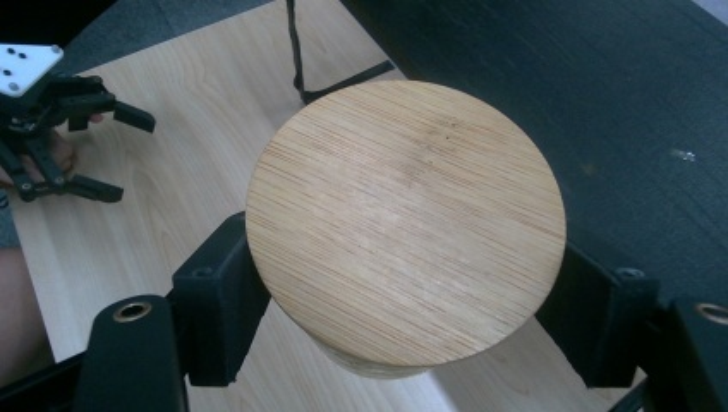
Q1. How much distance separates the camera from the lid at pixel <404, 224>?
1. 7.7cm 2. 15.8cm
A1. 1

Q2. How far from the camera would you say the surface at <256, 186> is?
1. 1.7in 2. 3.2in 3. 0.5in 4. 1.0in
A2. 2

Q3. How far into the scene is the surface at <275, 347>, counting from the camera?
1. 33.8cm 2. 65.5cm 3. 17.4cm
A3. 1

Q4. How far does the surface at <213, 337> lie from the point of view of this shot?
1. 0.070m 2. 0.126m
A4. 1

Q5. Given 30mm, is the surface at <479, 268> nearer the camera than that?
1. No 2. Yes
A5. 1

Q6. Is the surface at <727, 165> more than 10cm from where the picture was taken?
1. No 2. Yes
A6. 2

